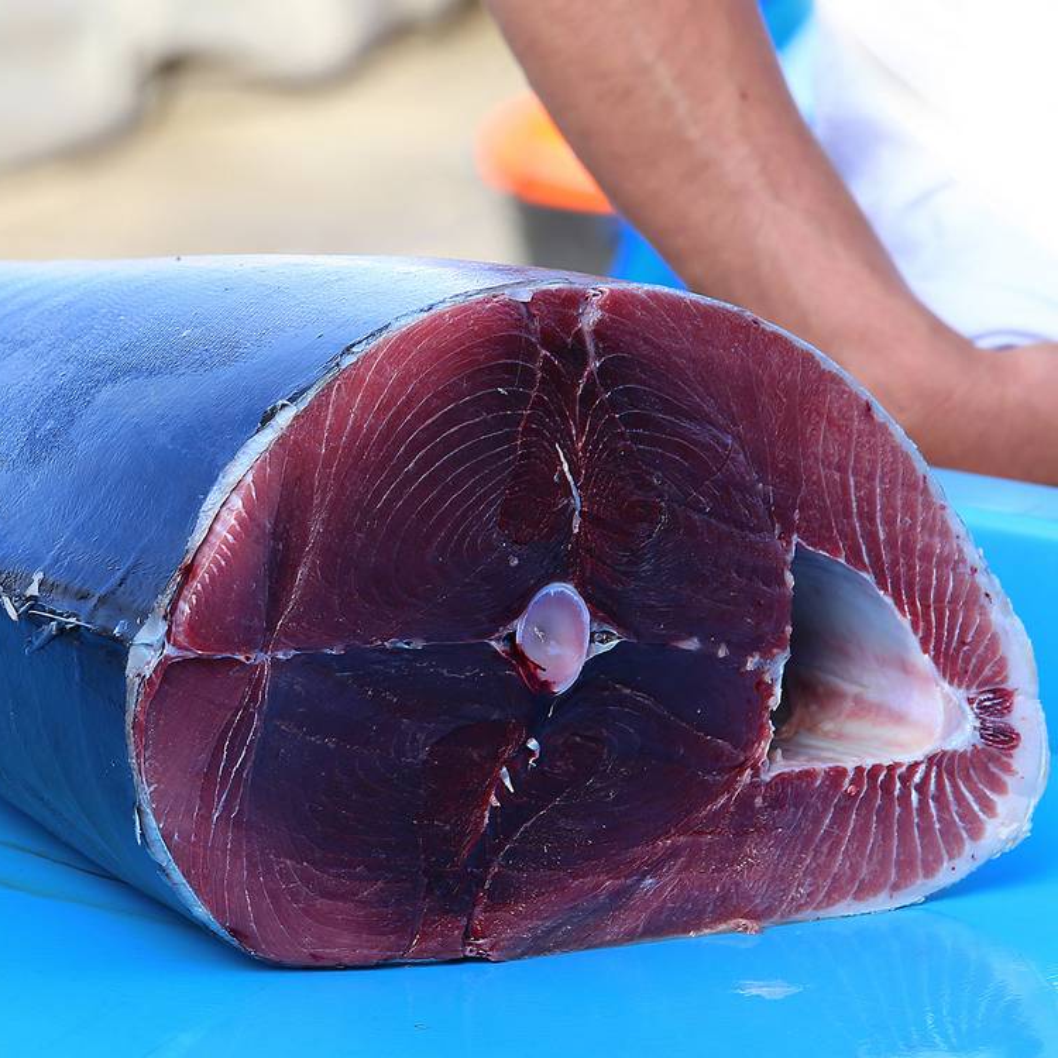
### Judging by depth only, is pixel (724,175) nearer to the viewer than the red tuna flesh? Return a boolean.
False

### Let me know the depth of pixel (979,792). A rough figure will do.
About 1160 mm

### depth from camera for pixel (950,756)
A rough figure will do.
About 1151 mm

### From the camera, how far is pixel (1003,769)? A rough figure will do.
About 1161 mm

